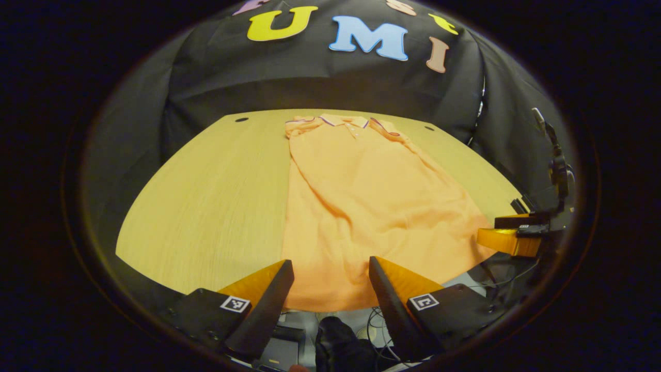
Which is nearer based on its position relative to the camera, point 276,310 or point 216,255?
point 276,310

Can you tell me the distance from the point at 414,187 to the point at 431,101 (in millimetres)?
829

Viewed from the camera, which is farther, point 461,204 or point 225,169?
point 225,169

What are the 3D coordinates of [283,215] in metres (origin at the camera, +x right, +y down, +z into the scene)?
(-0.066, 0.040, 0.217)

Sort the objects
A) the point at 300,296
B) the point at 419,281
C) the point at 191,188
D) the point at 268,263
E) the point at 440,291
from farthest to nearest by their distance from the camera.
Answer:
the point at 191,188 > the point at 268,263 > the point at 300,296 > the point at 419,281 > the point at 440,291

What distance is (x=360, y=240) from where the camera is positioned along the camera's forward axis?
0.190 metres

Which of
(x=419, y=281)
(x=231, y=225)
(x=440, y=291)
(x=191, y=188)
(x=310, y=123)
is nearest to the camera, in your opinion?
(x=440, y=291)

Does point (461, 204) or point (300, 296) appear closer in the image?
point (300, 296)

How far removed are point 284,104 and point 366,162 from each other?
61.4 centimetres

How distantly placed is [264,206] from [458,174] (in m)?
0.476

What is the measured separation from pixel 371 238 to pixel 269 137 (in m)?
0.398

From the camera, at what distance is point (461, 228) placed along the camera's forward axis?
0.667ft

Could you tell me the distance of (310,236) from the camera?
194 millimetres

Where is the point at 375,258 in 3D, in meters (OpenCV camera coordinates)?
(0.042, 0.073, 0.141)

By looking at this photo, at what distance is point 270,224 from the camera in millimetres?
203

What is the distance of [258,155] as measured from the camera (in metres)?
0.338

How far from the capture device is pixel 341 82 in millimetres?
633

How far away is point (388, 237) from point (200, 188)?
32.8cm

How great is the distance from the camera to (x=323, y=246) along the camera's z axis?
7.24 inches

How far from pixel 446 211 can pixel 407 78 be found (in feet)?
2.702

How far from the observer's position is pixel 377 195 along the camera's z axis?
264 millimetres

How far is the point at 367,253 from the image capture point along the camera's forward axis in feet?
0.580

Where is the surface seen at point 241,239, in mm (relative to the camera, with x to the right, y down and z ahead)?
(-112, 71, 177)
